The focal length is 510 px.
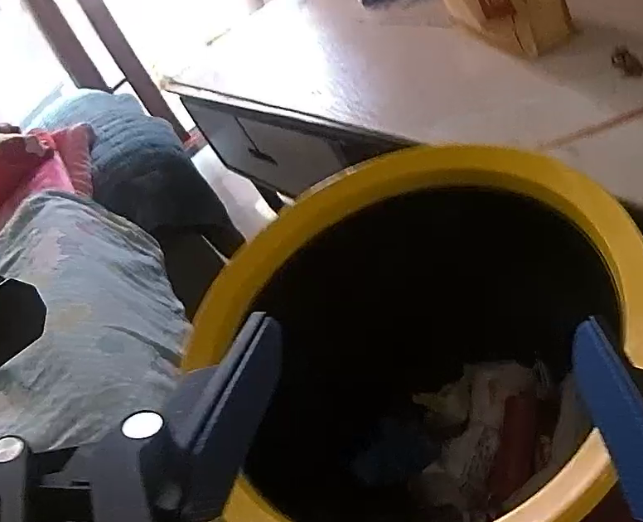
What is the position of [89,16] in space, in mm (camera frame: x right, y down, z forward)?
(-871, -813, 1523)

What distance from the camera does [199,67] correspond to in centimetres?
106.4

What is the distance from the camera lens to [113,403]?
24.6cm

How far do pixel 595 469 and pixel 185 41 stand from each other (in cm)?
281.8

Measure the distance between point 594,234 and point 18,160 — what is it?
69.4 cm

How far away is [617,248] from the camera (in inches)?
8.57

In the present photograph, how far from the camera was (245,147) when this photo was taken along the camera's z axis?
3.258 ft

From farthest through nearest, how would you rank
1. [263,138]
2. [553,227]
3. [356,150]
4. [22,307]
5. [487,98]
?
[263,138] → [356,150] → [487,98] → [553,227] → [22,307]

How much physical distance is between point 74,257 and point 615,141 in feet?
1.521

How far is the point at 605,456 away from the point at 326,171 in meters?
0.650

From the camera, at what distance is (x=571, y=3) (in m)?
0.538

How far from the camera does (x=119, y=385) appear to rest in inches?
10.12

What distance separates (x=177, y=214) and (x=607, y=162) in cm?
66.0

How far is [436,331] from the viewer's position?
414mm

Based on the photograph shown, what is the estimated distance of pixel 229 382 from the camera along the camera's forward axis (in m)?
0.096

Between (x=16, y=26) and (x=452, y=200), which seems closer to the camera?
(x=452, y=200)

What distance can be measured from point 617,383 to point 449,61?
0.565 m

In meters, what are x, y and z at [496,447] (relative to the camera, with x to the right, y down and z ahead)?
(0.134, 0.155, 0.374)

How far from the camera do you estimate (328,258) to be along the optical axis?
365 millimetres

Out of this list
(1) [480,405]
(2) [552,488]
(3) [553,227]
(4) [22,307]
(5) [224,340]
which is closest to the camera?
(4) [22,307]

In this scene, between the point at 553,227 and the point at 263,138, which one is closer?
the point at 553,227

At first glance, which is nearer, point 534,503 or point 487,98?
point 534,503

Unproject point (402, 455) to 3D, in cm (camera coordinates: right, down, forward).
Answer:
(5.9, 15.8, 38.7)
